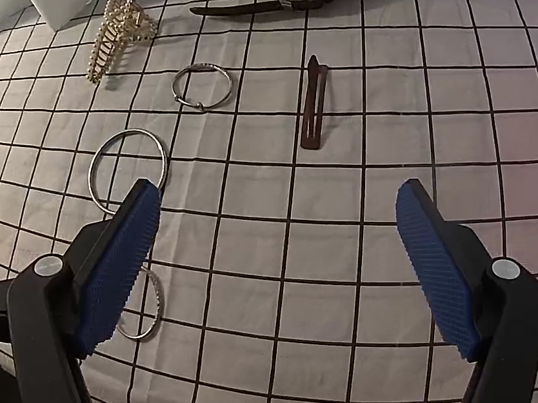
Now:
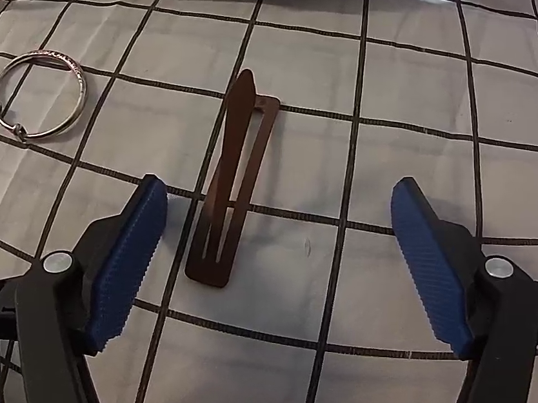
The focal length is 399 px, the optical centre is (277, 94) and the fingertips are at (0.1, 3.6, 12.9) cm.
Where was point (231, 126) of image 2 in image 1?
[311, 81]
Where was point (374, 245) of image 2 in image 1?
[381, 120]
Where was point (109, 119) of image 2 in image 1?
[247, 90]
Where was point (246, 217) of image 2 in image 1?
[322, 118]
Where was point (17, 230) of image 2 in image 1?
[214, 150]
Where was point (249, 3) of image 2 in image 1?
[301, 18]
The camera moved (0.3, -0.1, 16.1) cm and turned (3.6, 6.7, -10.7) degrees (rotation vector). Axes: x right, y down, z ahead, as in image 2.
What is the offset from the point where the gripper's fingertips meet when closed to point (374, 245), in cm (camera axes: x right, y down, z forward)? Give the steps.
In image 1: (381, 120)
Lens distortion: too large to triangulate
Estimated depth ≈ 11.3 cm
Right of the camera ≈ 3.0 cm
Down from the camera ≈ 4.6 cm
From the fingertips = (right, down, depth) - fingertips = (3.0, 4.6, 11.3) - (0.1, 3.6, 12.9) = (2.9, 1.0, -1.6) cm
Between the fingers? maybe
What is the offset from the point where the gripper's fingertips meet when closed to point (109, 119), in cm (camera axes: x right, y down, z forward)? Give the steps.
In image 1: (247, 90)
Lens distortion: too large to triangulate
Estimated depth ≈ 13.7 cm
Right of the camera ≈ -6.2 cm
Down from the camera ≈ 0.9 cm
From the fingertips = (right, down, depth) - fingertips = (-6.2, 0.9, 13.7) - (0.1, 3.6, 12.9) = (-6.3, -2.7, 0.8) cm
Between the fingers? no
